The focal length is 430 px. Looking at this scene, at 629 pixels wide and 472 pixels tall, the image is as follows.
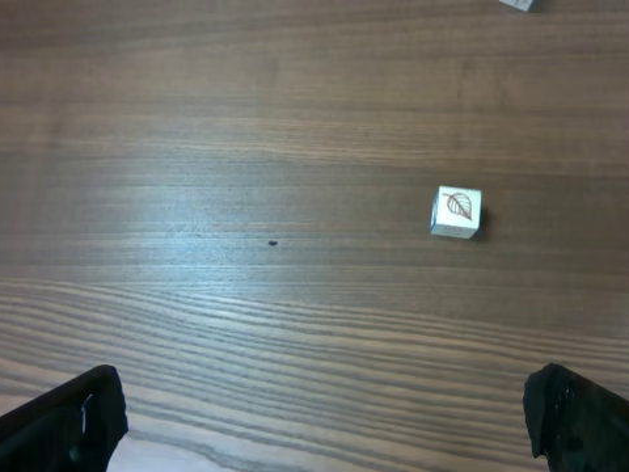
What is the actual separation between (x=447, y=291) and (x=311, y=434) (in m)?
0.145

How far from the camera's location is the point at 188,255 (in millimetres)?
354

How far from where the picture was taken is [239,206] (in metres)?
0.358

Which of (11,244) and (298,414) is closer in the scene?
(298,414)

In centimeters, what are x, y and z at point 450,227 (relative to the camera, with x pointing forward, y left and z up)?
(30.4, -9.8, 0.6)

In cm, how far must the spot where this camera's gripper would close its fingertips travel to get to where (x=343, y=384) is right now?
23.0

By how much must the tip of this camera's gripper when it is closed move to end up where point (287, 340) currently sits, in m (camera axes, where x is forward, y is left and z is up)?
(0.230, 0.023, -0.045)

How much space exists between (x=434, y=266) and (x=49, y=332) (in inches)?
12.44

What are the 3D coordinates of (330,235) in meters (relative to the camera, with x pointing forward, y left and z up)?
(0.341, -0.013, 0.000)

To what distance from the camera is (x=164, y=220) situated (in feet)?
1.197

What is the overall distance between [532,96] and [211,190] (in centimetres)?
28.1

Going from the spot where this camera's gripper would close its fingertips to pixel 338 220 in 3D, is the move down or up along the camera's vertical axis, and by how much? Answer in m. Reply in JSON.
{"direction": "up", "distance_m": 0.046}

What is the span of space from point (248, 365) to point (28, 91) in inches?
13.53

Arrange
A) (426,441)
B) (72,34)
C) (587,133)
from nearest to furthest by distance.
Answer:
(426,441), (587,133), (72,34)

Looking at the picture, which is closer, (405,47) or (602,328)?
(602,328)

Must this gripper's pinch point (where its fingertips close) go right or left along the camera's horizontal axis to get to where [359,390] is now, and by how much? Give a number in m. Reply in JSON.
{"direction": "right", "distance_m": 0.030}

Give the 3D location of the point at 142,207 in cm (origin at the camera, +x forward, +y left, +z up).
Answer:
(37.1, 14.8, 2.4)

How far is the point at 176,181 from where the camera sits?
0.372 m

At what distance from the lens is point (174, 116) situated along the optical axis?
1.279ft

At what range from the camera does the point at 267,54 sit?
0.392 m

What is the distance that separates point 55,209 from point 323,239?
0.241 m

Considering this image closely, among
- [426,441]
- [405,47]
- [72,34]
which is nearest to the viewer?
[426,441]

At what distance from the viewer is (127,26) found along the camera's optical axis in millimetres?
424

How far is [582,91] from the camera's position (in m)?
0.341

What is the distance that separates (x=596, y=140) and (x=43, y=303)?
472mm

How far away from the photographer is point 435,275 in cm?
32.1

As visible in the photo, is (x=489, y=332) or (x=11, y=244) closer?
(x=489, y=332)
